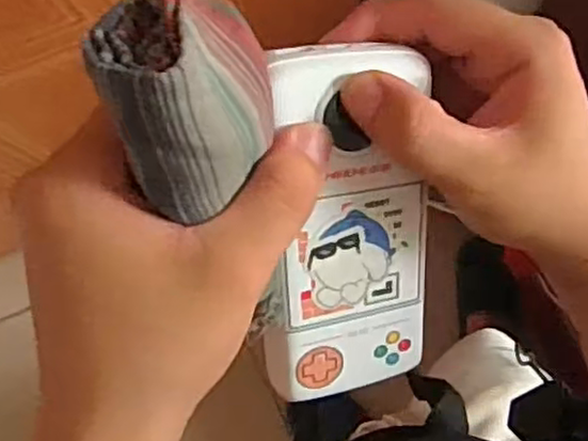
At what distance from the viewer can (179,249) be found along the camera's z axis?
0.23 m

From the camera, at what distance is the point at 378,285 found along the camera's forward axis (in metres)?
0.29

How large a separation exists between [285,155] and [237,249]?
0.04 metres

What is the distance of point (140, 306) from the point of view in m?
0.23

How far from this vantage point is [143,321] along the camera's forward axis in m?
0.23

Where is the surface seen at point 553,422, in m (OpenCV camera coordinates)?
(0.129, 0.101, 0.344)

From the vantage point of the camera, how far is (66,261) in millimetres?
236

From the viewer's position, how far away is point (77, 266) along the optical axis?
0.23 meters

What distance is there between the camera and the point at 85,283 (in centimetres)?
23.6

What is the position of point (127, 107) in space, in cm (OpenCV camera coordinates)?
(-4.1, -2.9, 20.5)

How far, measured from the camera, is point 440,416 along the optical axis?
50.8 centimetres

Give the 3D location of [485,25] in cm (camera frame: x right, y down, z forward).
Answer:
(6.7, -6.9, 25.5)

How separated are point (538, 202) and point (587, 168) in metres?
0.03

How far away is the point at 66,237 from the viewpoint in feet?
0.77

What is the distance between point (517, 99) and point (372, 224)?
0.07 metres

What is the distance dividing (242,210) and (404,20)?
0.09 m
